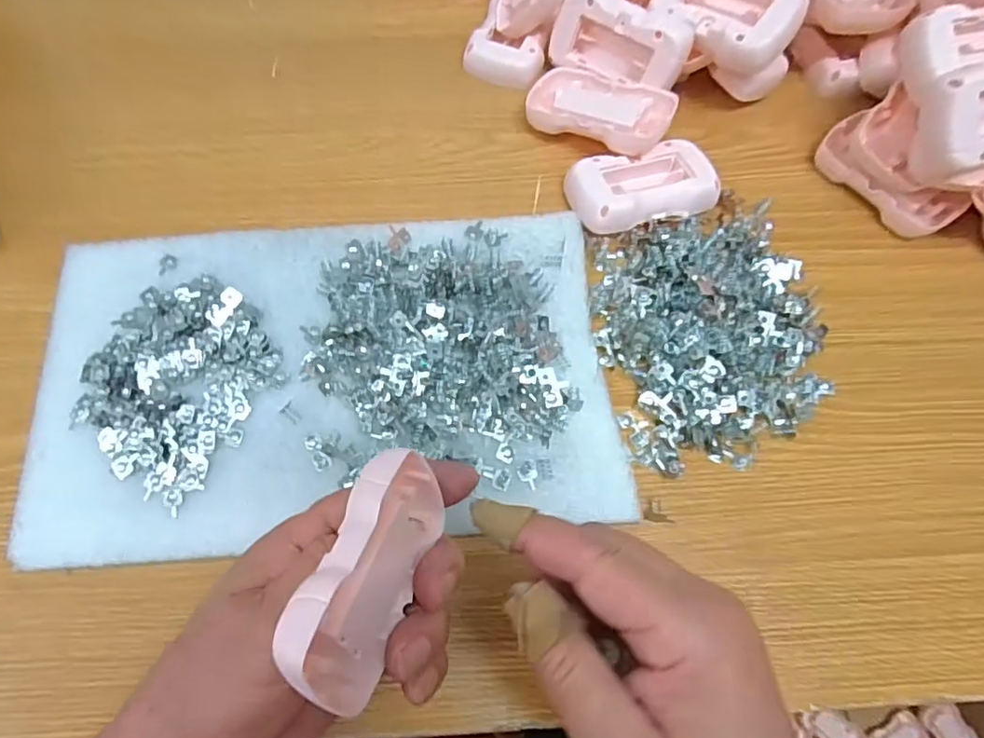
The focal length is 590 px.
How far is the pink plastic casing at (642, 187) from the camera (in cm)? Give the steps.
Edge pixels: (568, 204), (715, 169)
Real span ≈ 9.4 cm
Span in pixels = √((715 − 568)² + (204 − 169)²) = 151 px
Distance from the camera = focal length × real span ÷ span in pixels = 590 × 9.4 ÷ 151 = 36.7 cm
